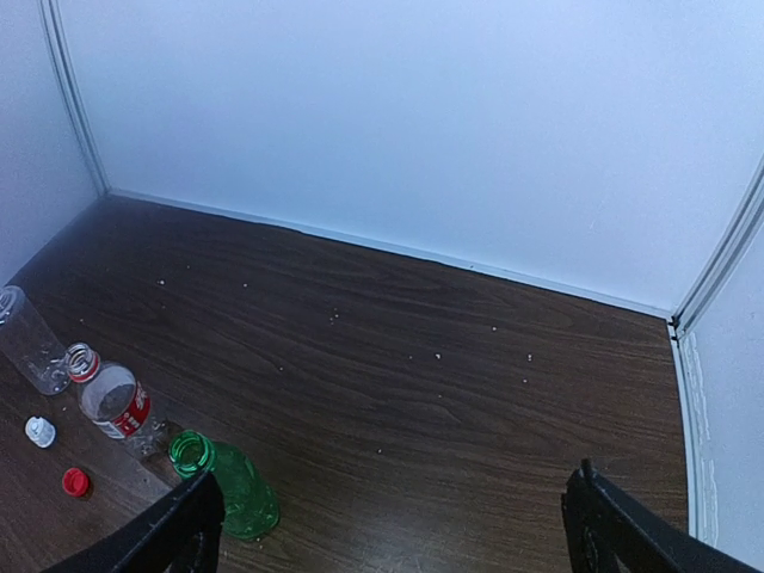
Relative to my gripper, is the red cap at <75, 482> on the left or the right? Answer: To grasp the red cap at <75, 482>, the jaws have to slide left.
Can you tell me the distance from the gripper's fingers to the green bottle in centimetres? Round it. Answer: From the fingertips, the distance to the green bottle comes to 23 centimeters.
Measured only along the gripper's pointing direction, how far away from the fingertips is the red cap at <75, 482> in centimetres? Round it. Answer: The axial distance from the jaws to the red cap at <75, 482> is 14 centimeters.
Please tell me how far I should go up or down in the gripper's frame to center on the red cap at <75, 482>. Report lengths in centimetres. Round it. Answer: The vertical component of the red cap at <75, 482>'s offset from the gripper axis, in the wrist image, is 24 centimeters down.
